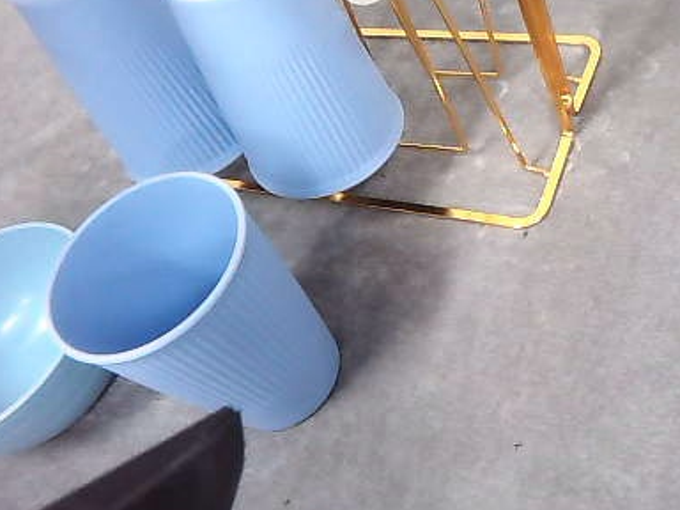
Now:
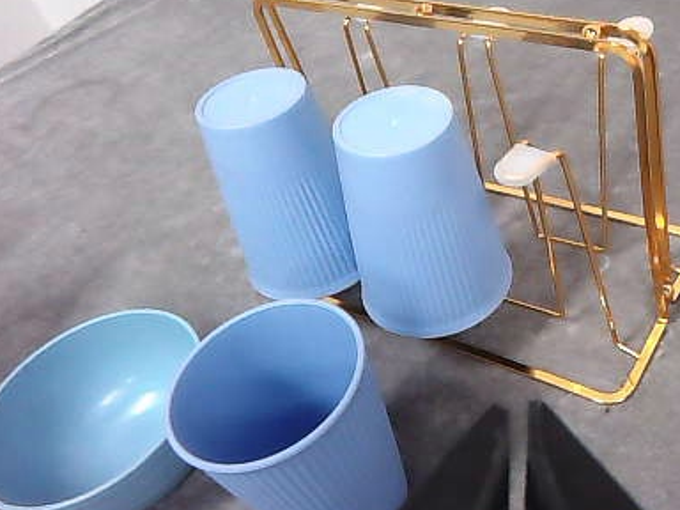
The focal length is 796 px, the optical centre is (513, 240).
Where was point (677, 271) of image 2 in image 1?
[576, 81]
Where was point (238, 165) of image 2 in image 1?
[69, 44]
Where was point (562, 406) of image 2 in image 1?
[480, 239]
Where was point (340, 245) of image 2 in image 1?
[212, 116]
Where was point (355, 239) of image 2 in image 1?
[221, 104]
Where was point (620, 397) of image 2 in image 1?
[536, 218]
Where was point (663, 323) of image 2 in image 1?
[568, 136]
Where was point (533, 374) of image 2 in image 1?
[447, 214]
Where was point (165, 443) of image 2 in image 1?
[70, 353]
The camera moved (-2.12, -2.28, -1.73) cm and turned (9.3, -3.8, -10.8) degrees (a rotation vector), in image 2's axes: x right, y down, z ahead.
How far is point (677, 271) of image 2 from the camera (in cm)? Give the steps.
Same point in image 1: (576, 81)
Lens distortion: small
With the camera's turn undone = (576, 81) rotated by (-9.3, 3.8, 10.8) degrees = (644, 230)
Parallax in y = 230 − 271 = -41 px
Pixels from centre = 230 − 240 = -10 px
Depth = (focal length × move down − pixels from centre × move ahead) / parallax = (796 × (-2.28) − (-10) × (-1.73)) / (-41) = (-1814.88 − 17.3) / (-41) = -1832.18 / (-41) = 44.7 cm
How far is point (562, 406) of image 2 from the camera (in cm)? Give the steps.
Same point in image 1: (480, 239)
Lens distortion: small
With the camera's turn undone = (480, 239) rotated by (-9.3, 3.8, 10.8) degrees = (521, 367)
Parallax in x = 521 − 562 = -41 px
Pixels from centre = 521 − 513 = 8 px
Depth = (focal length × move right − pixels from centre × move ahead) / parallax = (796 × (-2.12) − 8 × (-1.73)) / (-41) = (-1687.52 − (-13.84)) / (-41) = -1673.68 / (-41) = 40.8 cm
